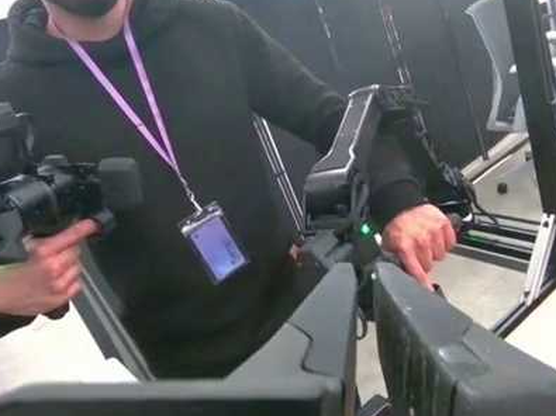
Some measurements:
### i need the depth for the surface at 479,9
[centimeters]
243.6 cm.

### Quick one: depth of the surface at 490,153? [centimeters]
339.6 cm.

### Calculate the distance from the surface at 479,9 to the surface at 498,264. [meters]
2.115 m.

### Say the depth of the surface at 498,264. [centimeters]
84.2 cm.

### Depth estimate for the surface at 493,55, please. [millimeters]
2468 mm.

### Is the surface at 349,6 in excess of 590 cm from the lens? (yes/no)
No.

